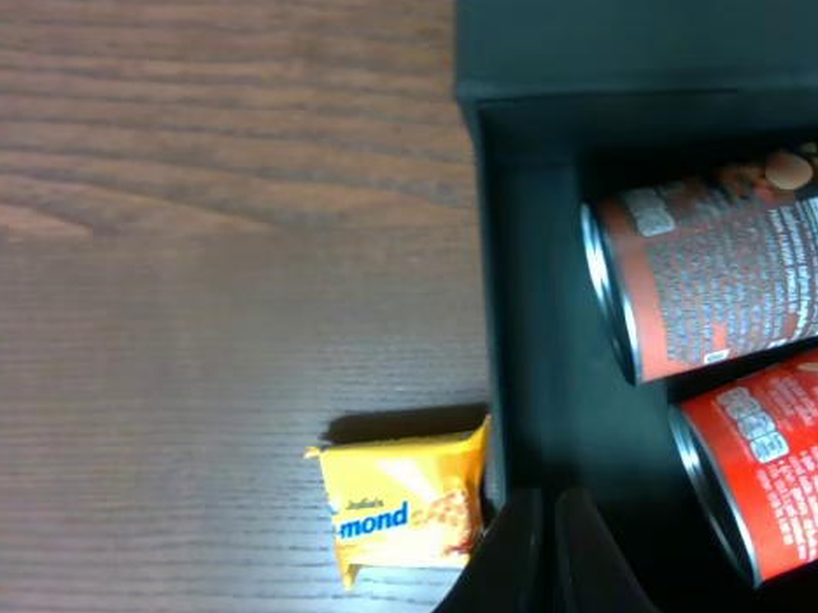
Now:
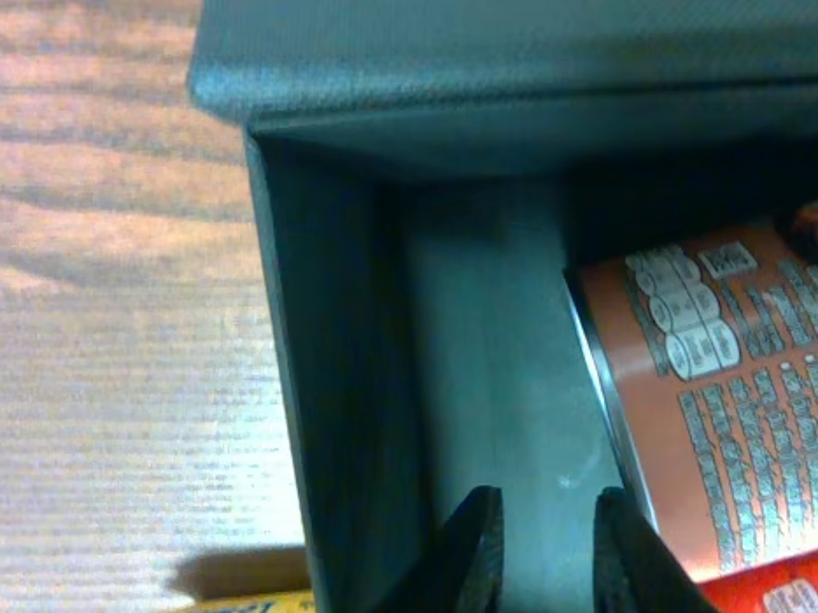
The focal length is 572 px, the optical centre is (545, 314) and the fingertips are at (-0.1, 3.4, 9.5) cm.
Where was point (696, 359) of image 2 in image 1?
[652, 228]
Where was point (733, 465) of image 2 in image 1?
[671, 278]
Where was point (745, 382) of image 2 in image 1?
[676, 238]
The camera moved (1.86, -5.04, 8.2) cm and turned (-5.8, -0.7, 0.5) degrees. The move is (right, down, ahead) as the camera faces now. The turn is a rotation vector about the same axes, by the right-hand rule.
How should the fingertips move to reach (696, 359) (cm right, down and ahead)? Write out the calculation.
Same point in image 1: (652, 228)
Lens distortion: small
Corrected for the turn = (652, 228) rotated by (5.8, 0.7, -0.5) degrees = (661, 166)
Parallax in y = 166 - 359 = -193 px
Pixels from centre = 166 - 314 = -148 px
Depth = (focal length * move down - pixels from centre * move ahead) / parallax = (572 * (-5.04) - (-148) * 8.2) / (-193) = (-2882.88 - (-1213.6)) / (-193) = -1669.28 / (-193) = 8.6 cm
Right of the camera = (x - centre x) * depth / focal length = (696 - 545) * 8.6 / 572 = 2.3 cm
Down from the camera = (y - centre y) * depth / focal length = (359 - 314) * 8.6 / 572 = 0.7 cm
From the fingertips = (right, down, depth) - fingertips = (2.3, 0.7, 8.6) - (-0.1, 3.4, 9.5) = (2.4, -2.7, -0.9) cm
Between the fingers? no
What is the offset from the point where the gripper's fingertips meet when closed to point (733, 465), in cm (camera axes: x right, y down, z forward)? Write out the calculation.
Same point in image 1: (671, 278)
Lens distortion: small
Corrected for the turn = (671, 278) rotated by (5.8, 0.7, -0.5) degrees = (679, 218)
Parallax in y = 218 - 465 = -247 px
Pixels from centre = 218 - 314 = -96 px
Depth = (focal length * move down - pixels from centre * move ahead) / parallax = (572 * (-5.04) - (-96) * 8.2) / (-247) = (-2882.88 - (-787.2)) / (-247) = -2095.68 / (-247) = 8.5 cm
Right of the camera = (x - centre x) * depth / focal length = (733 - 545) * 8.5 / 572 = 2.8 cm
Down from the camera = (y - centre y) * depth / focal length = (465 - 314) * 8.5 / 572 = 2.2 cm
From the fingertips = (right, down, depth) - fingertips = (2.8, 2.2, 8.5) - (-0.1, 3.4, 9.5) = (2.9, -1.2, -1.0) cm
Between the fingers? maybe
